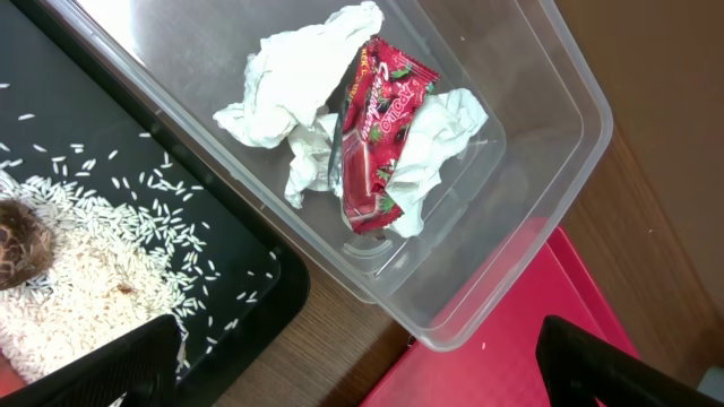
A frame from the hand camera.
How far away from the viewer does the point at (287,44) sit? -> approx. 21.8 centimetres
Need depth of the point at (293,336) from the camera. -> approx. 26.8 centimetres
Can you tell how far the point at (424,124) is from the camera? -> approx. 25.9 centimetres
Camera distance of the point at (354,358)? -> approx. 28.9 centimetres
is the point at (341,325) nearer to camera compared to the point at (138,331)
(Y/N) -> N
